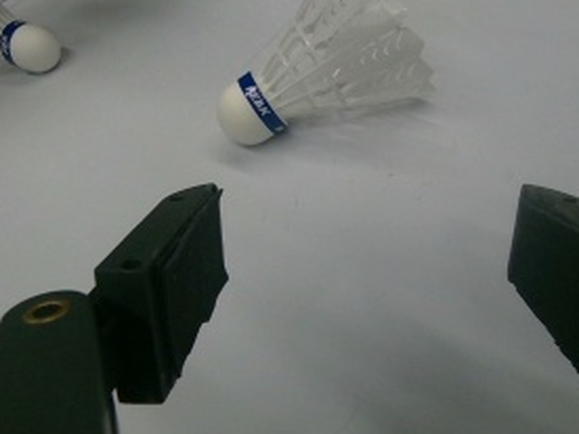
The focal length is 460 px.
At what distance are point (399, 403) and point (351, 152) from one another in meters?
0.09

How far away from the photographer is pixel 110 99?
0.24m

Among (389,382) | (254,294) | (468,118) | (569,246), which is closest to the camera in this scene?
(569,246)

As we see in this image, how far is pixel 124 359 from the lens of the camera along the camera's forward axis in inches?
2.77

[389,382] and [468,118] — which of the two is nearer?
[389,382]

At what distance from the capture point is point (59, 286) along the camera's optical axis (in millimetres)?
171

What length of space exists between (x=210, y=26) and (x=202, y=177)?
120 mm

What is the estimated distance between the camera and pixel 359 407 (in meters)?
0.12

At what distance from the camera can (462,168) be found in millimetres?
156

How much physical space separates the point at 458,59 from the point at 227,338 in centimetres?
14.9

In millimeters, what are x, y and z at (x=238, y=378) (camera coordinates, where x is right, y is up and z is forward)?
(-14, -46, 132)

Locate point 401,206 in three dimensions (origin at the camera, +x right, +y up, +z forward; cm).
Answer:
(3.8, 0.4, 15.3)

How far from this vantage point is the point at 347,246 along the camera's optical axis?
5.86 inches

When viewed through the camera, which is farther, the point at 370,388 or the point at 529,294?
the point at 370,388

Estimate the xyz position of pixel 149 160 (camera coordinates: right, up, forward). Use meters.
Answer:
(-0.059, 0.024, 0.201)

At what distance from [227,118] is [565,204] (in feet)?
0.41

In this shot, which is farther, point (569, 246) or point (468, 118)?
point (468, 118)

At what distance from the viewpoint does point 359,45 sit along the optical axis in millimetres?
150

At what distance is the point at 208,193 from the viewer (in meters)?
0.09

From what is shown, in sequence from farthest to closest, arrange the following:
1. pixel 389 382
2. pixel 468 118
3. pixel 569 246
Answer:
pixel 468 118 > pixel 389 382 > pixel 569 246

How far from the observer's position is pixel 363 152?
17.2cm

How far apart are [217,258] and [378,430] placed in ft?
0.20

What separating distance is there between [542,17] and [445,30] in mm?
43
